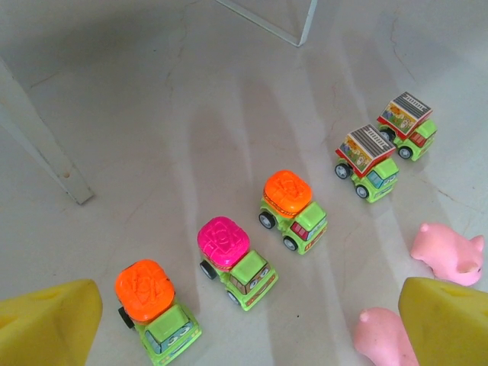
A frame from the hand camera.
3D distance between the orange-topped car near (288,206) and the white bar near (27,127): 0.147 m.
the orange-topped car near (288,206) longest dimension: 0.051 m.
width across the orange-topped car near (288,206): 0.034 m.
